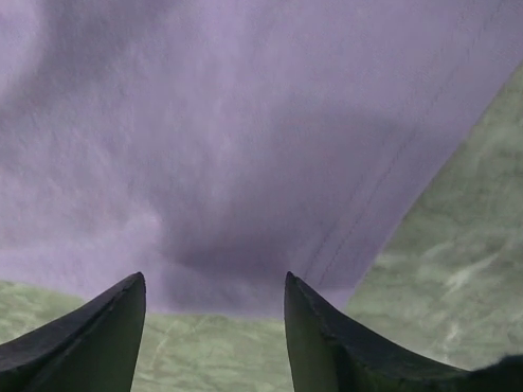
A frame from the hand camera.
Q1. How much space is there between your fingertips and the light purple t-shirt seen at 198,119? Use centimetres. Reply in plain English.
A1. Straight-line range from the fingertips to the light purple t-shirt seen at 198,119: 5.8 cm.

